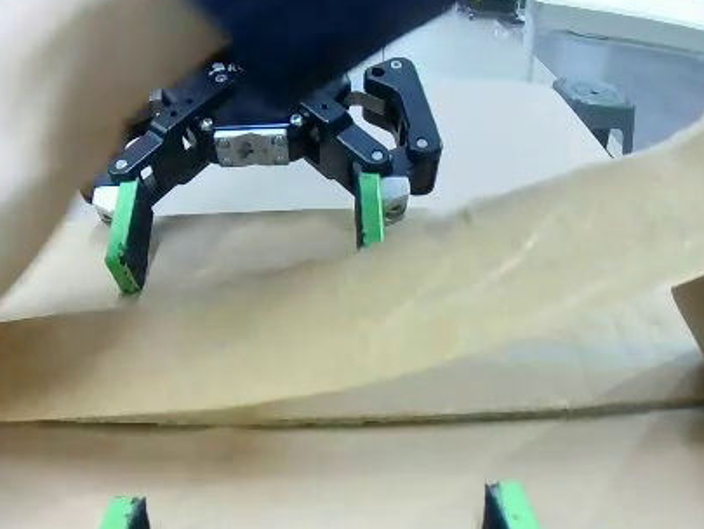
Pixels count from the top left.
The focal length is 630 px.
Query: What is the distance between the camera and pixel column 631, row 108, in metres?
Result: About 2.002 m.
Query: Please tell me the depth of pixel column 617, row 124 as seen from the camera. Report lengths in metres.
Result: About 2.041 m.
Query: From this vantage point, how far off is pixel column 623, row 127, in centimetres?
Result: About 204.5 cm.
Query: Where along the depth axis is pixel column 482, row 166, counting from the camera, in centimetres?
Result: About 54.7 cm.
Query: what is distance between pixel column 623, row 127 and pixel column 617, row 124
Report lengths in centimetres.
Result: About 2.4 cm.
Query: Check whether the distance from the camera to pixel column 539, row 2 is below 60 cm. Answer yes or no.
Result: No.
